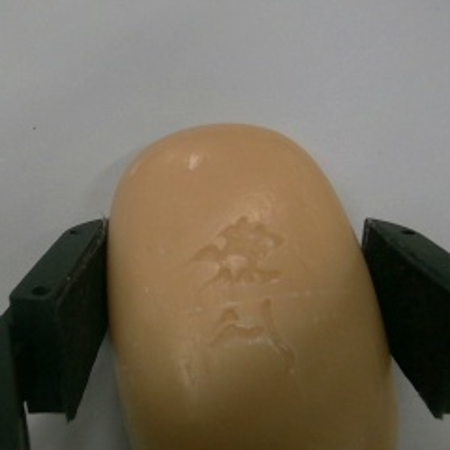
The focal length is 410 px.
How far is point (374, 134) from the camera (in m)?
0.124
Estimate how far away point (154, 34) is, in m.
0.137
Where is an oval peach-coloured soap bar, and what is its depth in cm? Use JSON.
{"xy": [246, 329], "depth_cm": 7.0}
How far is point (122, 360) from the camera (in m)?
0.075
